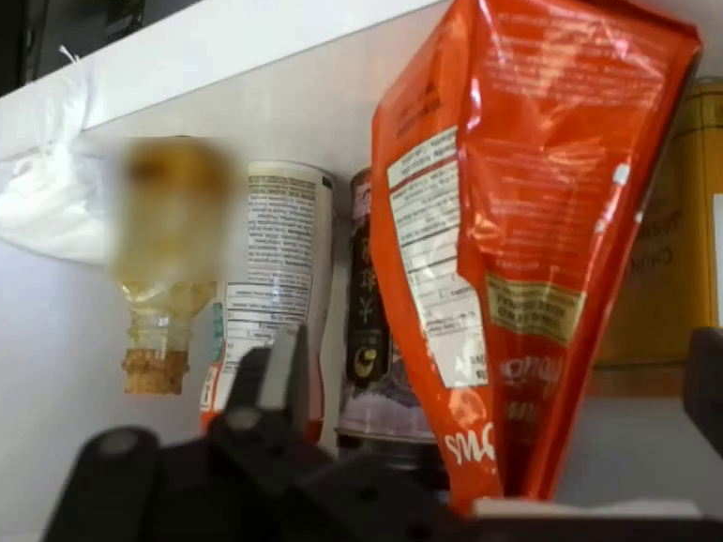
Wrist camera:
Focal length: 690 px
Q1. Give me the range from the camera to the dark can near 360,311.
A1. ~32.6 centimeters

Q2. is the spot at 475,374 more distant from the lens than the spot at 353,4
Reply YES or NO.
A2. NO

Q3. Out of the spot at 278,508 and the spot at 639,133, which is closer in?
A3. the spot at 278,508

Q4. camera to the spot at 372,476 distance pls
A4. ~9.3 centimeters

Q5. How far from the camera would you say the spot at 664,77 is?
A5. ~17.5 centimeters

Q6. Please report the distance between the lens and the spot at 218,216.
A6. ~34.6 centimeters

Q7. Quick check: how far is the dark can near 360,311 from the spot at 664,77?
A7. ~18.3 centimeters

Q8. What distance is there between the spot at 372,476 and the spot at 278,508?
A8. ~1.6 centimeters

